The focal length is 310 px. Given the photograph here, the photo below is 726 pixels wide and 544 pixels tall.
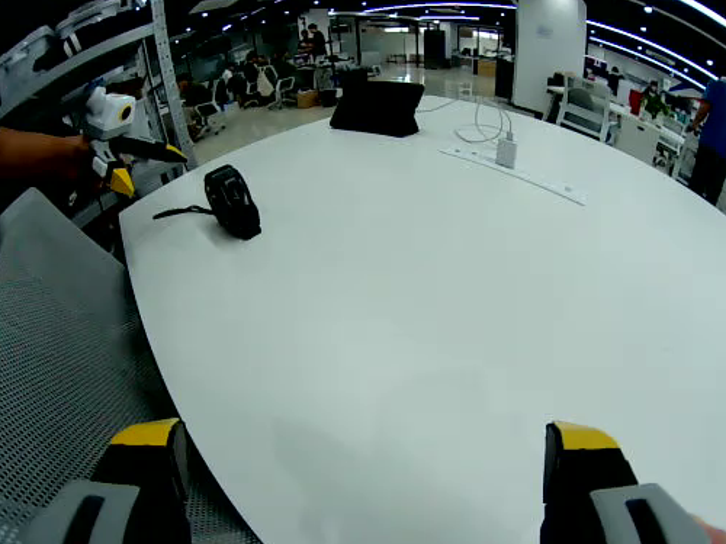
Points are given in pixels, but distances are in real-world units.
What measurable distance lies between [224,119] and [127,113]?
5263mm

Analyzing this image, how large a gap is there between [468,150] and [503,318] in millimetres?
439

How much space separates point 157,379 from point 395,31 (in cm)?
677.5

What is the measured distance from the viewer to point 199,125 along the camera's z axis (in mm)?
3752

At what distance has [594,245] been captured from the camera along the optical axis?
0.329m

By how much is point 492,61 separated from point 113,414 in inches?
265.74

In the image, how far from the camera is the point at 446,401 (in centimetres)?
20.6

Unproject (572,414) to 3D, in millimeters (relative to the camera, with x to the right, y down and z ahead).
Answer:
(164, 108, 180)

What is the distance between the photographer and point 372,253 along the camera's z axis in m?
0.338

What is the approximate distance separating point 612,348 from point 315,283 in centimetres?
30.5

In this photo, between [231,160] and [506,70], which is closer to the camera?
[231,160]

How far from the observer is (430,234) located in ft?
1.180

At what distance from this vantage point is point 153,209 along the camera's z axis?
1.639 ft

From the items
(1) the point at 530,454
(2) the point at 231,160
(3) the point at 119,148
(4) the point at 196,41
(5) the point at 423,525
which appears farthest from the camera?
(4) the point at 196,41

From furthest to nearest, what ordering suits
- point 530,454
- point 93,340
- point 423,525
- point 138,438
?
point 93,340
point 530,454
point 423,525
point 138,438

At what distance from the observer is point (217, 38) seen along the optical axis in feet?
13.439

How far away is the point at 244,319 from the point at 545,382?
0.272 metres

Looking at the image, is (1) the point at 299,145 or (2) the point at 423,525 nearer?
(2) the point at 423,525

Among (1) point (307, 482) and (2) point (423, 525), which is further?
(1) point (307, 482)

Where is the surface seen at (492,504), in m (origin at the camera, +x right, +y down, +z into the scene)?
(0.085, 0.148, 0.143)

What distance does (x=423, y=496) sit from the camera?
154 mm

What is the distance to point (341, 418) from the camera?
0.661 feet

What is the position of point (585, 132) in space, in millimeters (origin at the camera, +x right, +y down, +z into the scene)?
(2106, -1336, 2134)
